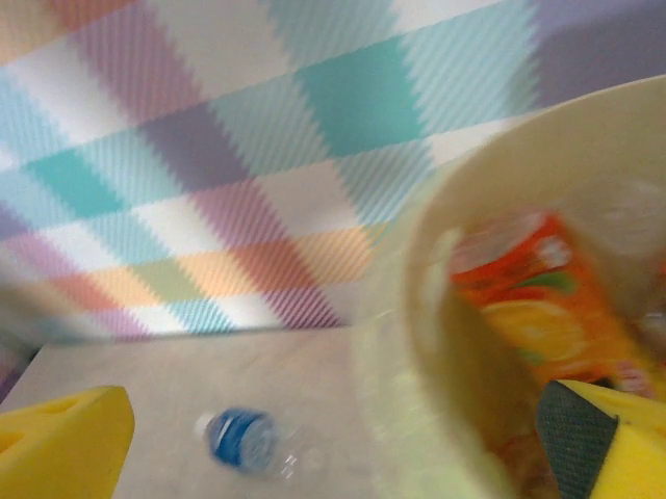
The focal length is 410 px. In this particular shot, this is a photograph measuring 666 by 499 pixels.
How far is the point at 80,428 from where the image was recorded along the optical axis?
0.246 ft

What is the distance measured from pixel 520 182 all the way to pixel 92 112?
38.5cm

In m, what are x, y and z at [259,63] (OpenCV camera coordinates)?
(-0.055, -0.151, 0.329)

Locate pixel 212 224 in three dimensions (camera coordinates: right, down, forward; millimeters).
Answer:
(-134, -31, 477)

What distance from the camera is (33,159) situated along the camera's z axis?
0.450 metres

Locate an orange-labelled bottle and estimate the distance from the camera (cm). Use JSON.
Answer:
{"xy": [531, 301], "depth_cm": 20.7}

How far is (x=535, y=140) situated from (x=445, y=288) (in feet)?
0.356

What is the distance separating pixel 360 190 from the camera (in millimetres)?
406

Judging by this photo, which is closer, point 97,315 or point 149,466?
point 149,466

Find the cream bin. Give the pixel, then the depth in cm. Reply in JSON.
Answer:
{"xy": [416, 312], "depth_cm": 19.0}

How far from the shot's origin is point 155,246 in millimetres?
527

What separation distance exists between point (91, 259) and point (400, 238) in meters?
0.518

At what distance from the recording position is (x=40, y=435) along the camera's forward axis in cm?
6.7

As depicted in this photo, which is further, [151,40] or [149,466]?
[149,466]

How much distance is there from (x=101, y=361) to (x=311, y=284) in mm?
442

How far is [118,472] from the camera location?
8.8 cm

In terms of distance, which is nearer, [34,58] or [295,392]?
[34,58]

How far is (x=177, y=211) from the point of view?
18.59 inches

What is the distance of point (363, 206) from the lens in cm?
42.0
